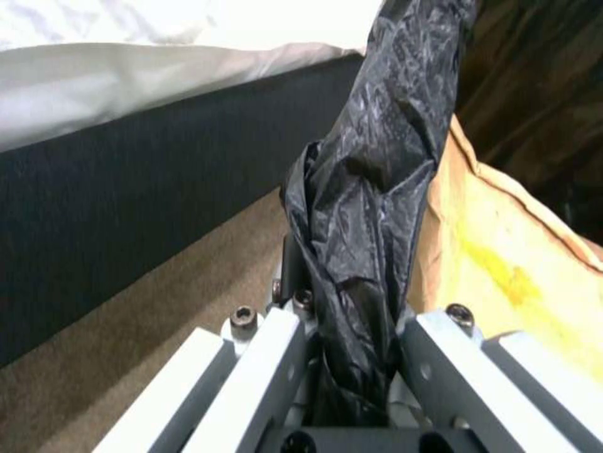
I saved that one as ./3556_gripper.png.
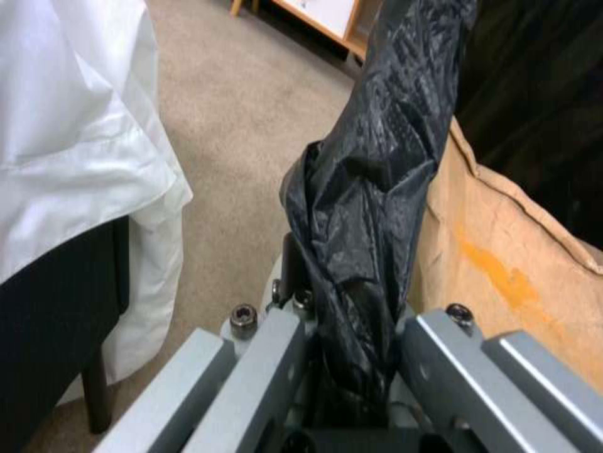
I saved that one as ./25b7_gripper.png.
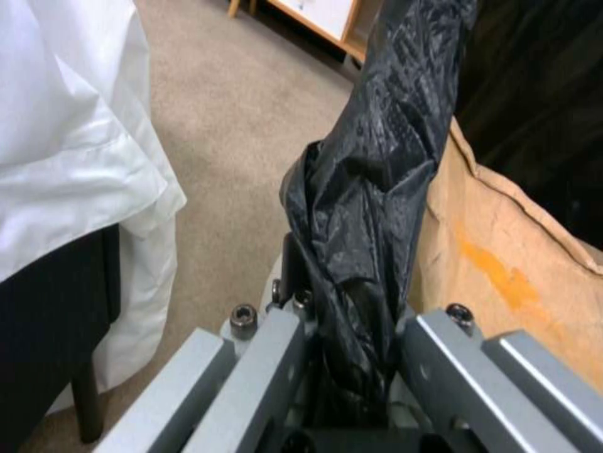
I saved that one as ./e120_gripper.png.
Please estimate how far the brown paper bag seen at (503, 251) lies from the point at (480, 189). 24 millimeters
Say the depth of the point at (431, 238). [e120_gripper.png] 133 millimeters
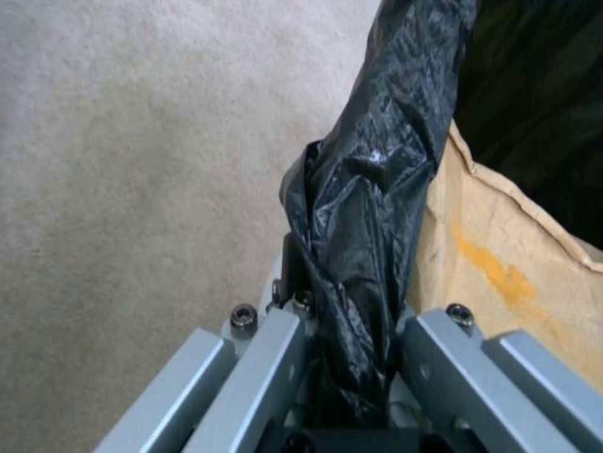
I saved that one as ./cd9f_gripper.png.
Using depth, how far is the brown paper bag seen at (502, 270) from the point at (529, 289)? 13 millimeters
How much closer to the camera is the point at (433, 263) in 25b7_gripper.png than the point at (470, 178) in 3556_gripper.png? 21 millimeters
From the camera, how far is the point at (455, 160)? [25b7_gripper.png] 145 millimeters
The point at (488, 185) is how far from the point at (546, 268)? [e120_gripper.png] 38 millimeters
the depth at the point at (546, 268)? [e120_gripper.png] 143 millimeters
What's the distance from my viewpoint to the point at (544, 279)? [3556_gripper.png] 142 millimeters
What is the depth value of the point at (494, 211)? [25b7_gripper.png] 147 millimeters
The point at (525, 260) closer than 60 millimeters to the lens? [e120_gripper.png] no
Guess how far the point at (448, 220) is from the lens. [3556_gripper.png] 137 millimeters
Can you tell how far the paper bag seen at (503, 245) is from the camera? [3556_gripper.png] 145 millimeters
